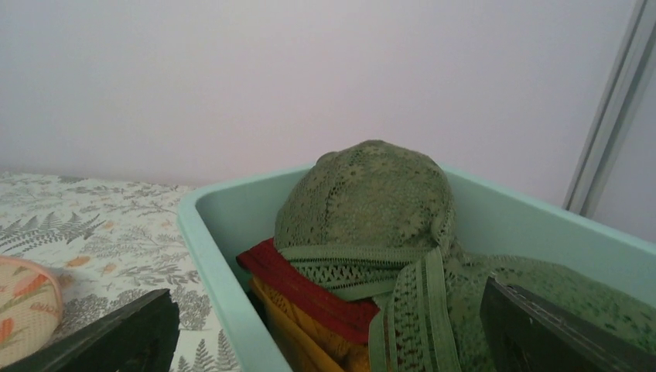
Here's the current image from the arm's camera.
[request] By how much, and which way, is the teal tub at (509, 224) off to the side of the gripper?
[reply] Right: 4.9 in.
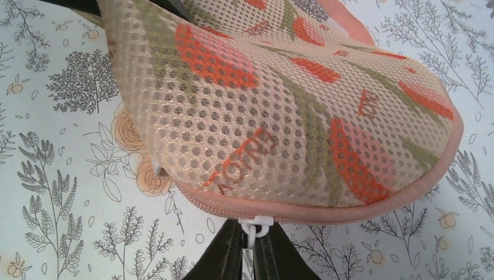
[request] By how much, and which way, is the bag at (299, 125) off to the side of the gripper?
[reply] Right: 0.5 in.
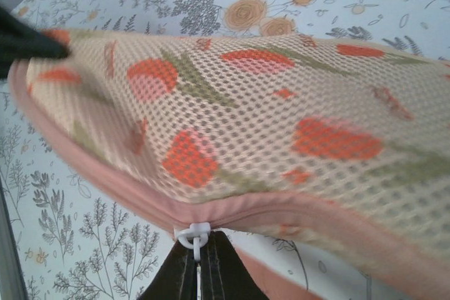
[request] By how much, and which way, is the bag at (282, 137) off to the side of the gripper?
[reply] Right: 1.1 in.
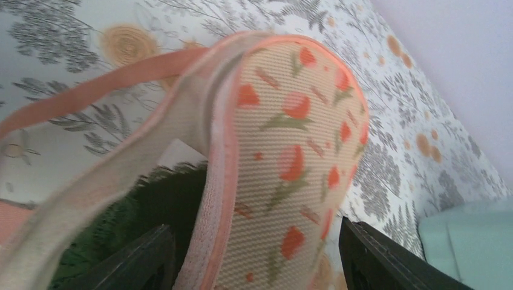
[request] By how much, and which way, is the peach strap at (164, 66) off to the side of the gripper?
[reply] Left: 3.3 in.
